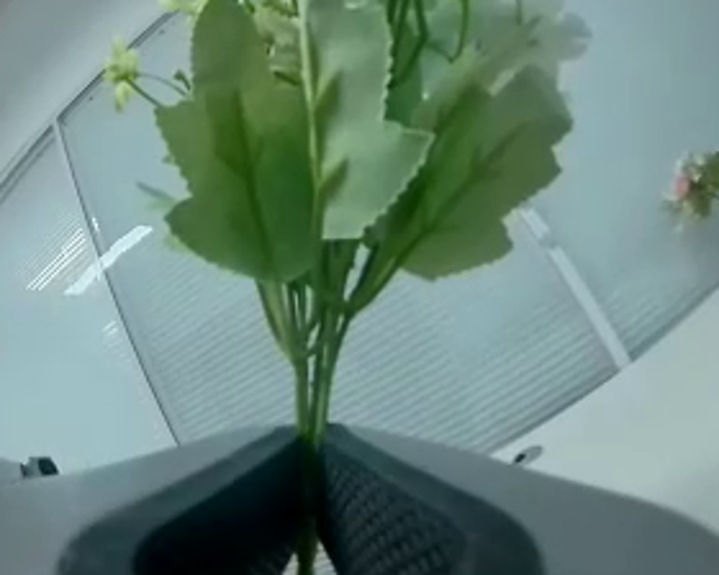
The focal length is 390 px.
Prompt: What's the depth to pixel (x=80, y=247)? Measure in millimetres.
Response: approximately 1053 mm

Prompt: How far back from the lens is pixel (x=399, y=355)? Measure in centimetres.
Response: approximately 90.2 cm

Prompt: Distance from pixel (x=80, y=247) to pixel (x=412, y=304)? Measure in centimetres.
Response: approximately 103.9 cm

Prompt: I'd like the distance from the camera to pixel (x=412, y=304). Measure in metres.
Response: approximately 0.900 m

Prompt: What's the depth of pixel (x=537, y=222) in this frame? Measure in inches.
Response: approximately 32.7 in

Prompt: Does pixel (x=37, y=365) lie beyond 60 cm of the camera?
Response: yes

